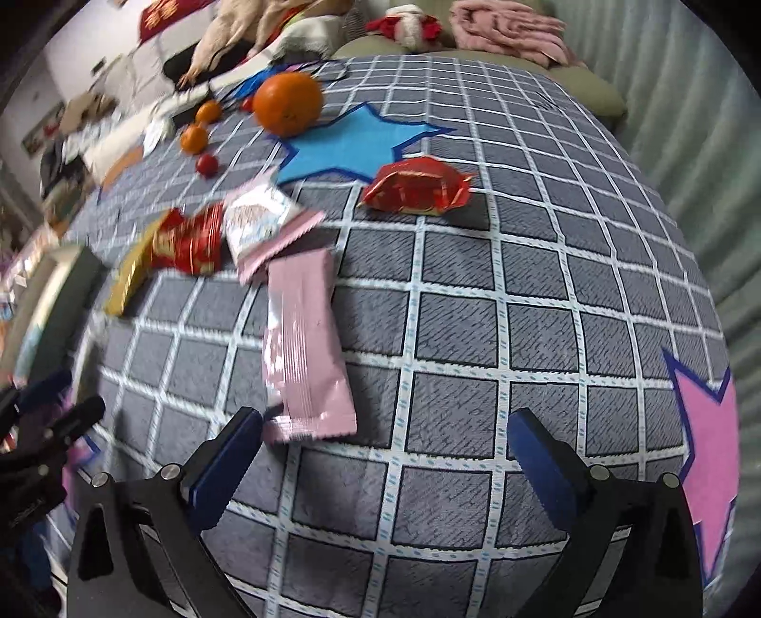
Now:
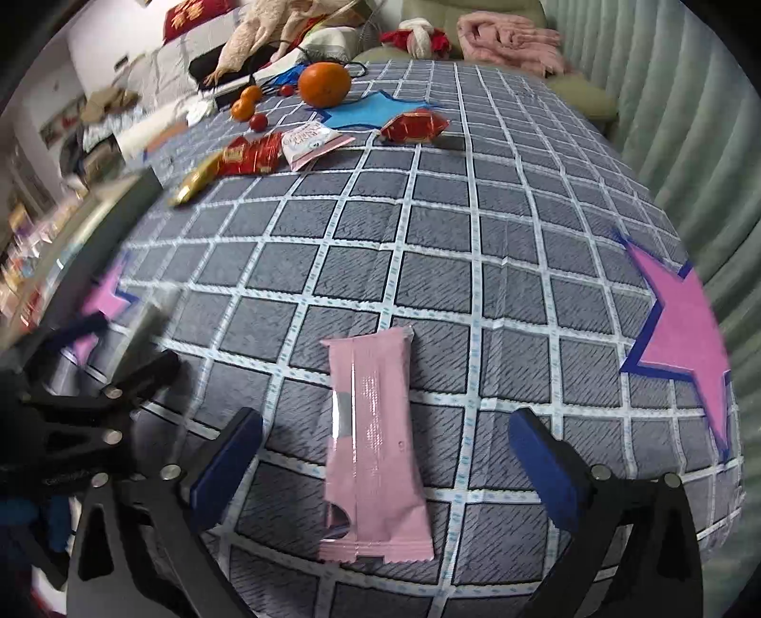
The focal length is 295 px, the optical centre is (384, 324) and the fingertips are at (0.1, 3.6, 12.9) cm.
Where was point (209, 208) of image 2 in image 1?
[148, 331]
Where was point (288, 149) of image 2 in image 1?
[232, 239]
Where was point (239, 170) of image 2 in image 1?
[175, 266]
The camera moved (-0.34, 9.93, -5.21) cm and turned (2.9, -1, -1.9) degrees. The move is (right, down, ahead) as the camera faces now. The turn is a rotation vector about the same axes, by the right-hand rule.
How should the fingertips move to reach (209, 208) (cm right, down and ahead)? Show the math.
Same point in image 1: (148, 331)
Lens distortion: too large to triangulate
Estimated depth: about 19.4 cm
Right of the camera: about -14.2 cm
Down from the camera: about -9.4 cm
Offset = (right, down, depth) - fingertips = (-14.2, -9.4, 19.4) - (0.1, 3.6, 12.9) = (-14.3, -13.0, 6.5) cm
Between the fingers? no
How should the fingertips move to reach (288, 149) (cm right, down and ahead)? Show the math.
Same point in image 1: (232, 239)
Lens distortion: too large to triangulate
Estimated depth: about 20.1 cm
Right of the camera: about -7.8 cm
Down from the camera: about -14.3 cm
Offset = (right, down, depth) - fingertips = (-7.8, -14.3, 20.1) - (0.1, 3.6, 12.9) = (-7.9, -17.9, 7.2) cm
Between the fingers? no
